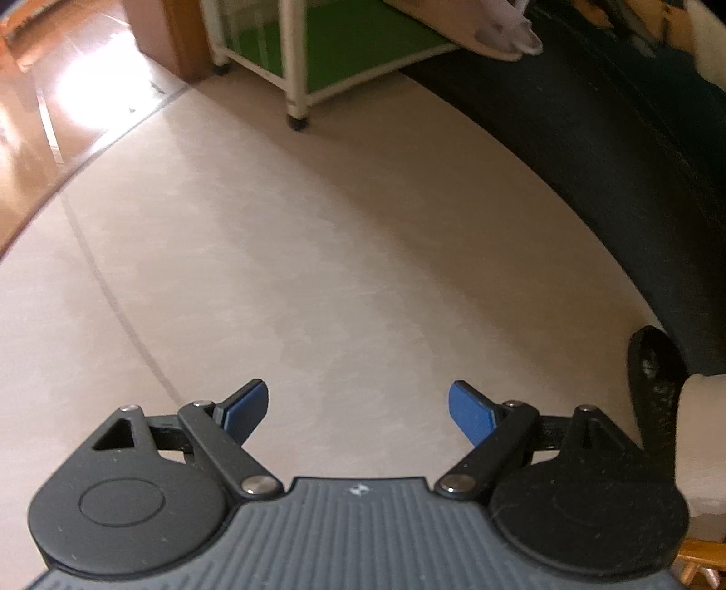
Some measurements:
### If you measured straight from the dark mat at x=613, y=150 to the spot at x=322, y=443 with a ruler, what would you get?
Approx. 56.6cm

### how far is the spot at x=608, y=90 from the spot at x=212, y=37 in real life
Approx. 71.2cm

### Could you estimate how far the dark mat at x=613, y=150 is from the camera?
Approx. 38.6cm

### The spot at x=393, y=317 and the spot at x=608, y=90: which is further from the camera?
The spot at x=608, y=90

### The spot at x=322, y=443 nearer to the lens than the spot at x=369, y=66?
Yep

